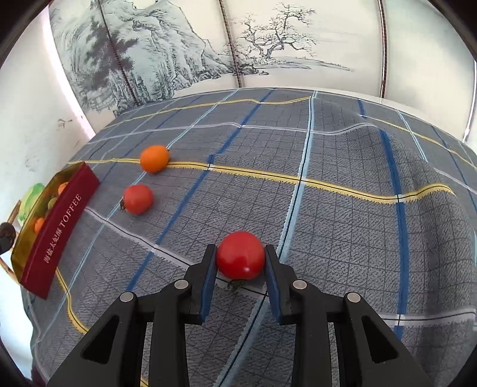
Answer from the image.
<question>A helper must lay a rope straight from the camera to one object. Which requires the shortest rope, the orange at (x=154, y=157) or the red tomato at (x=241, y=253)?
A) the orange
B) the red tomato</question>
<answer>B) the red tomato</answer>
<question>Splitting the image down the middle, would the right piece hold more or less of the orange at (x=154, y=157) than the left piece?
A) less
B) more</question>
<answer>A) less</answer>
<question>Which side of centre, right or left, is the only one the orange at (x=154, y=157) is present in?
A) right
B) left</question>
<answer>B) left</answer>
<question>With y growing downward, would a filter keeping objects whose y is smaller than the y of the orange at (x=154, y=157) keep the red tomato at (x=241, y=253)?
A) no
B) yes</question>
<answer>A) no</answer>
